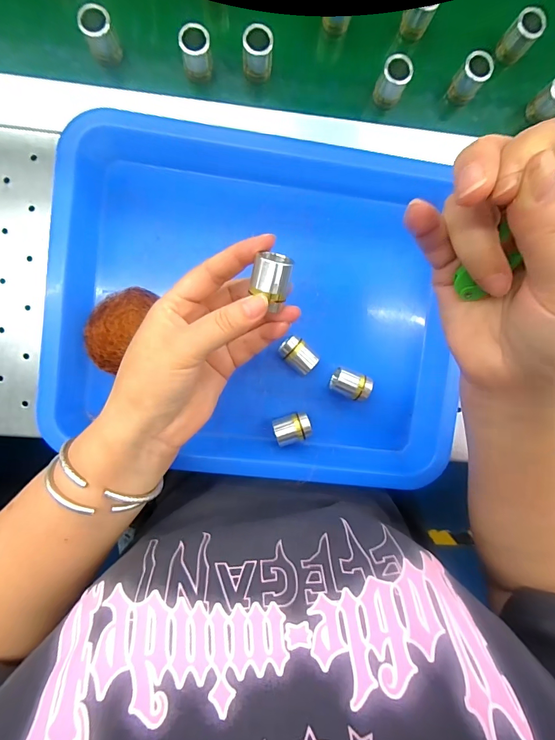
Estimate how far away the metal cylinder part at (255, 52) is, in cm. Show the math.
Endpoints: (257, 23), (257, 82)
True span ≈ 4.7 cm
Apparent span = 82 − 23 = 59 px
Focal length ≈ 370 px
Depth = focal length × true span / apparent span = 370 × 4.7 / 59 = 29.5 cm
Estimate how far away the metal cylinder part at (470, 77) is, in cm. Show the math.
Endpoints: (488, 52), (453, 104)
True span ≈ 5.3 cm
Apparent span = √((488 − 453)² + (104 − 52)²) = 63 px
Depth = focal length × true span / apparent span = 370 × 5.3 / 63 = 31.1 cm
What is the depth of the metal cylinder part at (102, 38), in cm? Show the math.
Endpoints: (87, 2), (110, 66)
True span ≈ 5.2 cm
Apparent span = √((110 − 87)² + (66 − 2)²) = 68 px
Depth = focal length × true span / apparent span = 370 × 5.2 / 68 = 28.3 cm
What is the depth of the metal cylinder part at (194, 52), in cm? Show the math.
Endpoints: (192, 22), (197, 82)
True span ≈ 4.7 cm
Apparent span = √((197 − 192)² + (82 − 22)²) = 60 px
Depth = focal length × true span / apparent span = 370 × 4.7 / 60 = 29.0 cm
